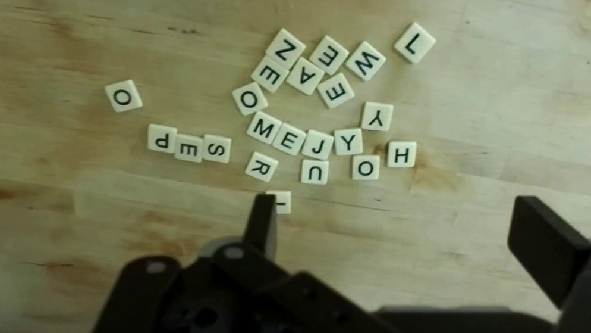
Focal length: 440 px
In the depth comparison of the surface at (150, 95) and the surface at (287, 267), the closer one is the surface at (150, 95).
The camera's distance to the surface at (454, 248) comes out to 0.341 m.
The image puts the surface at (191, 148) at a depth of 0.306 m.
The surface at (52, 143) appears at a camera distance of 0.313 m.
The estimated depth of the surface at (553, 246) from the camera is 0.130 m.
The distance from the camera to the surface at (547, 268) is 0.134 m.
